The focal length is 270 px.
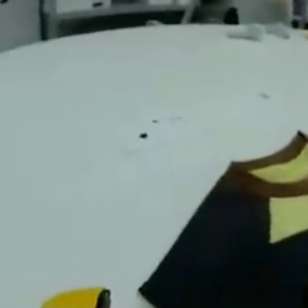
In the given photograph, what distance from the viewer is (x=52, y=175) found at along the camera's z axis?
0.244 metres

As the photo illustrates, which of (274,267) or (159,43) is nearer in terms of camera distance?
(274,267)

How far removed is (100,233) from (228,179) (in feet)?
0.395

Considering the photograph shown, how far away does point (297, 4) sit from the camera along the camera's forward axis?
2749 millimetres

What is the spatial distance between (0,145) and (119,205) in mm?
179

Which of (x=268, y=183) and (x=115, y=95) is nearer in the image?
(x=268, y=183)

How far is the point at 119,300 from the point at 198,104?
280 mm

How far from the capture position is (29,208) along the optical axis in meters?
0.211

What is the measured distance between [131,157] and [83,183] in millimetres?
56

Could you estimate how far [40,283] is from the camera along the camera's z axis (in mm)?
157

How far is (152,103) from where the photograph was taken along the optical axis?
36.4 cm

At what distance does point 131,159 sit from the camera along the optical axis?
0.265m

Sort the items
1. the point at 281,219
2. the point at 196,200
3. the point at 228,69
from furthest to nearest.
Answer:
the point at 228,69
the point at 196,200
the point at 281,219

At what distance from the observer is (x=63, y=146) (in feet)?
0.923

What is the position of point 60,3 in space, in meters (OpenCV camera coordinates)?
(-0.657, -0.972, 1.497)

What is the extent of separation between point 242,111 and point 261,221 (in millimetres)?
201

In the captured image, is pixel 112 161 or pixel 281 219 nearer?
pixel 281 219

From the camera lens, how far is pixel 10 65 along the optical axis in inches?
21.03

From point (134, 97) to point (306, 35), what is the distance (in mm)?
1142

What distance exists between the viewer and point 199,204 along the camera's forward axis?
8.52 inches

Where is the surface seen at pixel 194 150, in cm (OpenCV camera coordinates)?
(4.2, -0.4, 27.8)

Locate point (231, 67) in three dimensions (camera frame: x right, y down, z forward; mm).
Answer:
(151, -176, 508)

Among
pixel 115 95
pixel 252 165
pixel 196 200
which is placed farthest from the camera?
pixel 115 95
